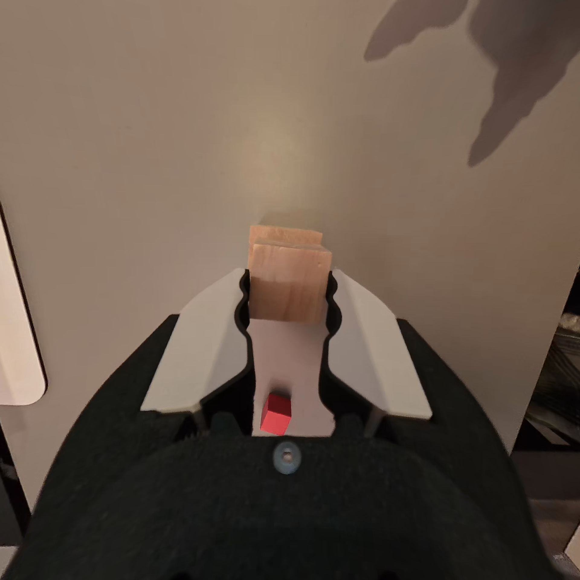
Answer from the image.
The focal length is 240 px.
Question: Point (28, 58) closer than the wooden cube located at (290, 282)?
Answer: no

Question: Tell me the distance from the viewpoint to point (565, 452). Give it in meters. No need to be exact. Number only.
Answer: 0.36

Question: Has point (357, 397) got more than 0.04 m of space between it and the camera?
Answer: yes

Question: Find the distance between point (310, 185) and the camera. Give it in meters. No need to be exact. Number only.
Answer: 0.21

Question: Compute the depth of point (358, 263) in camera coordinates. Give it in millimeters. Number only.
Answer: 226

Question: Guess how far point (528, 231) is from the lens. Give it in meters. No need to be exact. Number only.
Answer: 0.22

